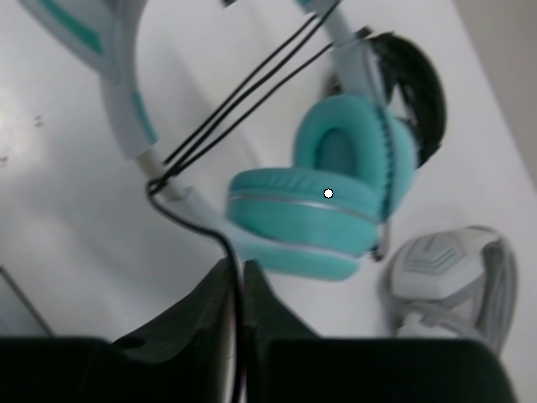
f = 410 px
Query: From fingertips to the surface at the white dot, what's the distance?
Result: 81 millimetres.
